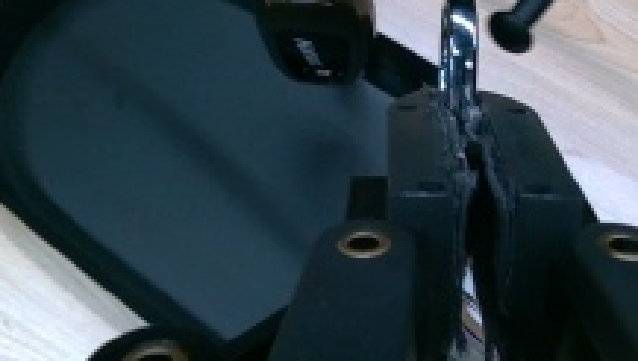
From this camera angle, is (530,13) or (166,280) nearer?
(530,13)

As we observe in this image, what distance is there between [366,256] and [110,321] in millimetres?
244

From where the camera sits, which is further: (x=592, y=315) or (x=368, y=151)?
(x=368, y=151)

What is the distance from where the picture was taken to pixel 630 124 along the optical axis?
290 millimetres

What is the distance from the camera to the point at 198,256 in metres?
0.294

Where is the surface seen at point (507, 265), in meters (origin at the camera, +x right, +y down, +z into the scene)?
(0.023, 0.011, 0.078)

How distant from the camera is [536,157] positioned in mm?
82

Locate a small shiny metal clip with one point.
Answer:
(457,48)

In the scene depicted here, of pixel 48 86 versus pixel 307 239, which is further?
pixel 48 86

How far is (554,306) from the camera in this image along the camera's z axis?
0.078 m

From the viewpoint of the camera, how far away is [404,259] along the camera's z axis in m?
0.070

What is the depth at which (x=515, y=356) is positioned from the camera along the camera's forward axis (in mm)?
80

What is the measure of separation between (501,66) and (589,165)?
66 mm

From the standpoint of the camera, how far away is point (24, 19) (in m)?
0.333

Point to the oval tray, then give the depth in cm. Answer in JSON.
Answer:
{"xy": [16, 48], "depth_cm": 33.7}

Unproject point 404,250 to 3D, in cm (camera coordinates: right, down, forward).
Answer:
(1.0, 0.8, 7.2)

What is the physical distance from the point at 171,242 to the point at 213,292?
0.030 meters

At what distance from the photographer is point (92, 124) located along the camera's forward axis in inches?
12.64

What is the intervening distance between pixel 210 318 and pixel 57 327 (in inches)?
2.56
